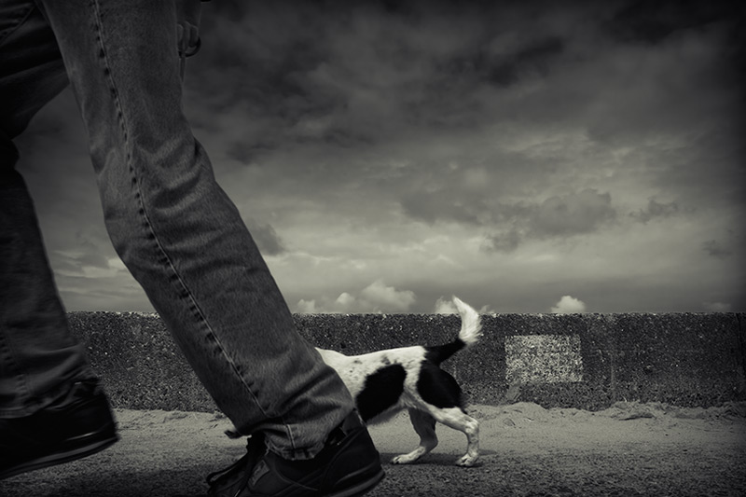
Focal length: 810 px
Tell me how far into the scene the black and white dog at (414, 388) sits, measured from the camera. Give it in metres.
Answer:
Close to 1.76 m.
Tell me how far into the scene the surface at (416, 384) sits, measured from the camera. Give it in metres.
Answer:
Close to 1.76 m.
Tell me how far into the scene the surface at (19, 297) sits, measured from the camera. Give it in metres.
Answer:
Close to 1.14 m.
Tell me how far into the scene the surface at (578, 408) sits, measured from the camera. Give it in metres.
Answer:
Close to 2.11 m.
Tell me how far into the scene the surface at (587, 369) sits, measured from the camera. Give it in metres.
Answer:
Close to 2.12 m.
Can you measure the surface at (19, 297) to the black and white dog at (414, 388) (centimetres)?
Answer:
Straight line: 89 cm.
